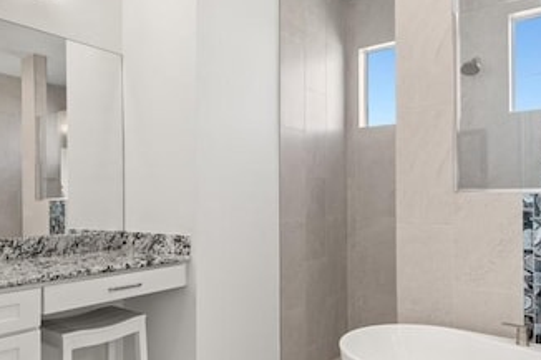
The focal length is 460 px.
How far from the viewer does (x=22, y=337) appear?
1553 mm

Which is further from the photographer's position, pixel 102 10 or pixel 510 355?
pixel 102 10

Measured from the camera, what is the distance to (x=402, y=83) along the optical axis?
2450mm

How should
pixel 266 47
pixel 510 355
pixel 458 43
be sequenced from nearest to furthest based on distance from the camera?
pixel 510 355
pixel 458 43
pixel 266 47

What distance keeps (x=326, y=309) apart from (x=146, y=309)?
1382 mm

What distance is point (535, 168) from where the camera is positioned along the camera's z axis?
2240 mm

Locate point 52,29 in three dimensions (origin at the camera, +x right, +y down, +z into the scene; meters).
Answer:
(-1.11, -0.76, 2.31)

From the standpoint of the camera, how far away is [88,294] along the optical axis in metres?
1.85

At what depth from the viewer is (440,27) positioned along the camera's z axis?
7.77 ft

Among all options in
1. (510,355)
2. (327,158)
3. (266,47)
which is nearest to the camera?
(510,355)

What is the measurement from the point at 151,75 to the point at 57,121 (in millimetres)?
549

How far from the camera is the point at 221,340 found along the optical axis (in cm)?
239

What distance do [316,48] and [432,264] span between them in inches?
67.7

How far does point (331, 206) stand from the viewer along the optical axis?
3.41 metres

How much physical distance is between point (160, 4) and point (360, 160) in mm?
1847

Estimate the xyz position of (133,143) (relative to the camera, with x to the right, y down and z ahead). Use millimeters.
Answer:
(-766, -197, 2527)

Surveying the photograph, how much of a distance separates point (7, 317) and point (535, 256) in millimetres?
2163

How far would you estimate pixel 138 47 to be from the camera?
256cm

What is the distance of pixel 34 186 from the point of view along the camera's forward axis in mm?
2207

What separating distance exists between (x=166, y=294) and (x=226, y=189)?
634 millimetres

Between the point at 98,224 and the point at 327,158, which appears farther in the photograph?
the point at 327,158

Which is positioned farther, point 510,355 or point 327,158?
point 327,158

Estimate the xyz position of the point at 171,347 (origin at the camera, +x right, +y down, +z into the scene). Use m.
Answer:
(-0.52, 0.87, 2.32)
